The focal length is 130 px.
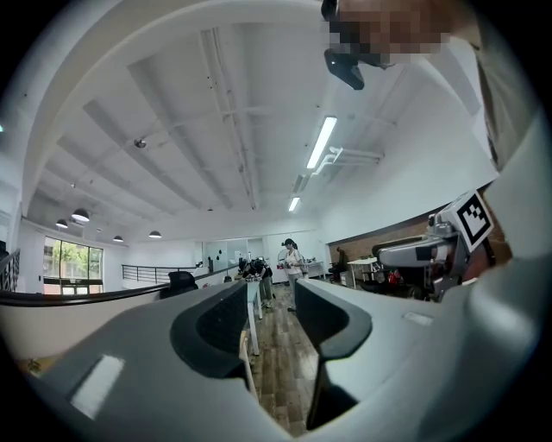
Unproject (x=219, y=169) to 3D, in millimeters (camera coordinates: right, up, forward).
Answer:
(-1524, 1426, 3479)

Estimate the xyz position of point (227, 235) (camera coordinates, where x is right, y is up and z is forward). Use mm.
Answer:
(-2062, -746, 5753)

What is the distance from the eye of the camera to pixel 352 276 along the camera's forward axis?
11.315 ft

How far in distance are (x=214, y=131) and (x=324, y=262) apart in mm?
6143

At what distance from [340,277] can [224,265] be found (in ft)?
15.53

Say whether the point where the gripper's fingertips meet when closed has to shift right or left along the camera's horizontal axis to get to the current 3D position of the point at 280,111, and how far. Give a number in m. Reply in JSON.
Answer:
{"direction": "right", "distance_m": 0.140}

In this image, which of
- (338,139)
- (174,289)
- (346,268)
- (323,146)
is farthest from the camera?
(346,268)

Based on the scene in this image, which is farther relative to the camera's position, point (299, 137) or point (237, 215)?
point (237, 215)

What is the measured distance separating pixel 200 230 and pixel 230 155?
4.13m

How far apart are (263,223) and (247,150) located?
383.7 centimetres

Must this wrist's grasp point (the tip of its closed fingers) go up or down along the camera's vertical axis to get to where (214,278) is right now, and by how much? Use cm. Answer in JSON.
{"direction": "down", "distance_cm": 107.4}

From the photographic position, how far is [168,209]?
521.7 centimetres

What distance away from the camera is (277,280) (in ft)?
17.47

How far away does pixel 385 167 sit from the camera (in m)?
2.25

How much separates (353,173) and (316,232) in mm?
3387

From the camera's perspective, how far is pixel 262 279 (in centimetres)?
302.3

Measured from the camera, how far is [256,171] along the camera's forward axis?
360.3 centimetres

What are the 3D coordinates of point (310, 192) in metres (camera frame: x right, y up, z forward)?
(1.441, 1.031, 4.812)

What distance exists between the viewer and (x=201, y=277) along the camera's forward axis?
5.929 feet

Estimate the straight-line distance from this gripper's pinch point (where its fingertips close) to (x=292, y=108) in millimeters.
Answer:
2648

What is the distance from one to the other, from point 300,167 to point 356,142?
1.59m

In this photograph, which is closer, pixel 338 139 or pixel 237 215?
pixel 338 139

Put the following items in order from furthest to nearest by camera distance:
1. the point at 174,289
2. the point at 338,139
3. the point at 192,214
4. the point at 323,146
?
1. the point at 192,214
2. the point at 338,139
3. the point at 323,146
4. the point at 174,289

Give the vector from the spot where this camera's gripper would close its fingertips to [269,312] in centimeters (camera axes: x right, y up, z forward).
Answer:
(-7.1, -205.5, 243.7)

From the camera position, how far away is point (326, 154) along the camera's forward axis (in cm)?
240.2

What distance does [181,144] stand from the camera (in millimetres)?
2259

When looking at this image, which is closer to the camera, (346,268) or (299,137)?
(299,137)
